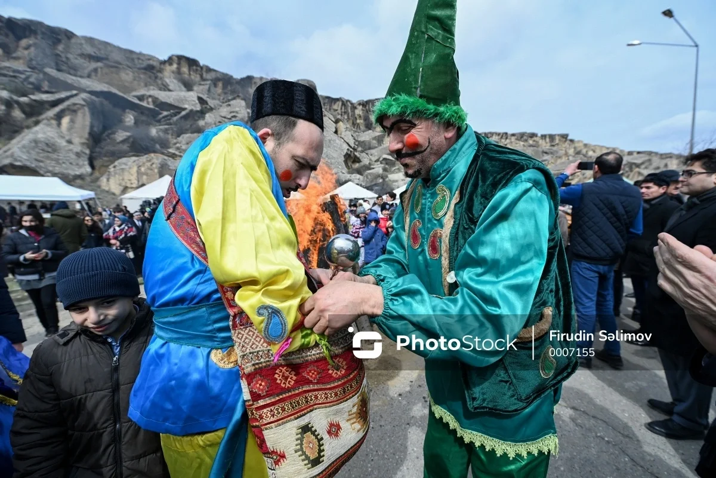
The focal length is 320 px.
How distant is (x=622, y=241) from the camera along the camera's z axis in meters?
4.01

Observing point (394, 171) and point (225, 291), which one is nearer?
point (225, 291)

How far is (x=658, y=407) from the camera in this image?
3.32 metres

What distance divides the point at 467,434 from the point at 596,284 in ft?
11.6

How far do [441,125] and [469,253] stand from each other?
699mm

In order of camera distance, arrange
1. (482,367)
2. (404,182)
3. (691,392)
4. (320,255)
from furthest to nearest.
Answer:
(404,182)
(320,255)
(691,392)
(482,367)

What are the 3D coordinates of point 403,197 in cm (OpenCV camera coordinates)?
(30, -27, 209)

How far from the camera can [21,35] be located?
47.4 m

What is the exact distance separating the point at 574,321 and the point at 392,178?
118 ft

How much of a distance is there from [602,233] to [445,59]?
3602 mm

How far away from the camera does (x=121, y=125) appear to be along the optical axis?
3903 centimetres

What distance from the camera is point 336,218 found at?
250 inches

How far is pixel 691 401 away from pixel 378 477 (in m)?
2.96

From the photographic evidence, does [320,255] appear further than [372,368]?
Yes

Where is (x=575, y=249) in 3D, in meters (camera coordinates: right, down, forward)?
(2.80, 0.13, 4.11)

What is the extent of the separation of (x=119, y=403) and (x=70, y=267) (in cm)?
74

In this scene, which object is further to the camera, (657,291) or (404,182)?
(404,182)

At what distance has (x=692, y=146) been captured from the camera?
16.4 m

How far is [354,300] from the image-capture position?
1.22 metres

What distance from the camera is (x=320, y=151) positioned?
1.68m

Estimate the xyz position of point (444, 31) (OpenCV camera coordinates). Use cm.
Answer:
(43, -102, 158)

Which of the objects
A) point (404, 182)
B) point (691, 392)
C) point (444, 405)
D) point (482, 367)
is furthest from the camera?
point (404, 182)

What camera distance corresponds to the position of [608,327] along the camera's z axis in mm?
4305
